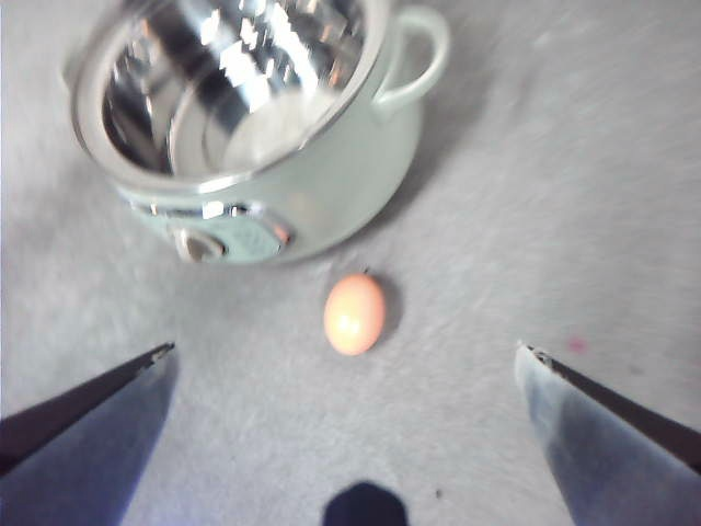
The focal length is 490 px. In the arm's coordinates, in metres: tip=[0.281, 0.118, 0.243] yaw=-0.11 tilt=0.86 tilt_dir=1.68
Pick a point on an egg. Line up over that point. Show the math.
Egg: at (354, 312)
Spot straight below the gripper: (438, 446)
Error right in the image ~ -0.048 m
Error up in the image ~ 0.083 m
Image right, in the arm's axes = (cos(yaw), sin(yaw)) = (cos(-0.11), sin(-0.11)) = (0.994, -0.110)
Image up, in the arm's axes = (-sin(yaw), cos(yaw)) = (0.110, 0.994)
Move = error right * image right + error up * image up = -0.048 * (0.994, -0.110) + 0.083 * (0.110, 0.994) = (-0.039, 0.088) m
Target = tip + move = (0.281, 0.118) + (-0.039, 0.088) = (0.242, 0.206) m
Distance to move = sqrt((-0.039)**2 + 0.088**2) = 0.096 m
Lined up already (within 0.02 m)? 0.096 >= 0.02, so no
